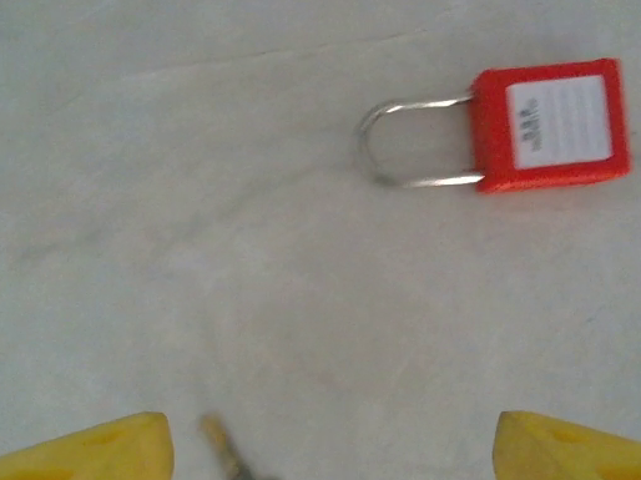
Find the distance between pixel (226,244) and the camera. I need it in cm. Return JSON.
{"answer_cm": 17.7}
Please report the distance between the lens and the red padlock at (554,125). I need it in cm. Return JSON.
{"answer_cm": 15.5}
Taking depth into account, what's the distance between the red padlock at (554,125) and pixel (100,29)? I need it in cm. Return JSON.
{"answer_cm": 16.2}
i need the depth for pixel (19,264)
I need it in cm. Return JSON.
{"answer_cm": 17.8}
What is the depth value of pixel (100,29)? I need it in cm. Return JSON.
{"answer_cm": 18.0}
How far apart are pixel (19,264) and pixel (394,408) in real space, point to point? I need it in cm. Return JSON.
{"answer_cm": 14.6}
Straight-line distance, pixel (296,418) to pixel (281,291)? I need it in cm. Return JSON.
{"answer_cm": 4.6}
i need the depth for pixel (430,348)
I need it in cm. Return JSON.
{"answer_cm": 17.4}
